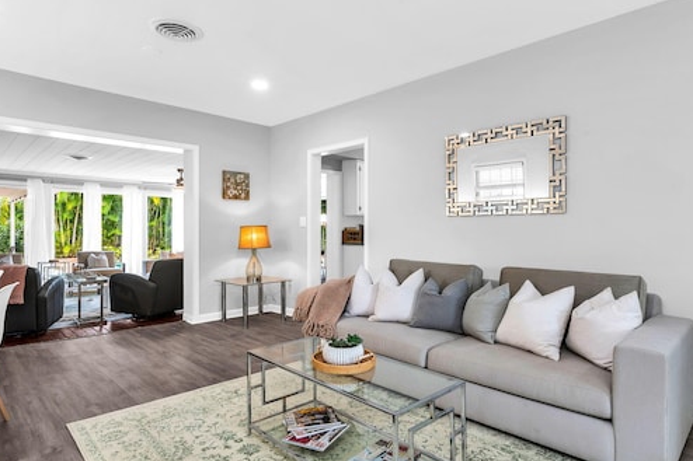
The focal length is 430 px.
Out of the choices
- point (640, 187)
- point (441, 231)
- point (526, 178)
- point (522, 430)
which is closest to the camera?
point (522, 430)

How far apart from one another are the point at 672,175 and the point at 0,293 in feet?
13.2

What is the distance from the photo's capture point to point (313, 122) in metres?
5.23

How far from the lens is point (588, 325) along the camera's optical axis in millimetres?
2309

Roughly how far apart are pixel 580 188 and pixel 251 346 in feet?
10.4

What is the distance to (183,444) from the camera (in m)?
2.33

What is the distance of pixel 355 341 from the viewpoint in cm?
222

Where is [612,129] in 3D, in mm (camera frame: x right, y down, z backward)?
(1773, -672, -2806)

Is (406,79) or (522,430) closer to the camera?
(522,430)

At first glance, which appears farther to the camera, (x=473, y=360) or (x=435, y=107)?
(x=435, y=107)

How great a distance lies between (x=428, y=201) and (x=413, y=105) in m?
0.93

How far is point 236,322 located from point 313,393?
9.04ft

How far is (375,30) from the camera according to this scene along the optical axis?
309cm

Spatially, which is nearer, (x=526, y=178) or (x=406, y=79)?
(x=526, y=178)

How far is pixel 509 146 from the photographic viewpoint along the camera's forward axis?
3320 millimetres

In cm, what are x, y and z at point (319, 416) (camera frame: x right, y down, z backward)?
(-14, 98, -225)

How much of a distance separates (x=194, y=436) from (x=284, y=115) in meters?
3.90

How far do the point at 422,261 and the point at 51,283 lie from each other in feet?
13.9

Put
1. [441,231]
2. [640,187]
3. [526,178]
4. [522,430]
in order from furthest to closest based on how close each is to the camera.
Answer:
[441,231]
[526,178]
[640,187]
[522,430]

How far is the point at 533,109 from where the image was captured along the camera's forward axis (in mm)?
3199

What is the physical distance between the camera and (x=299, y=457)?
2.06 m

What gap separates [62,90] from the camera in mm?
4321

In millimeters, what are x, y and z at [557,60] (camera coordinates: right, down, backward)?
(1535, -1230, -3079)
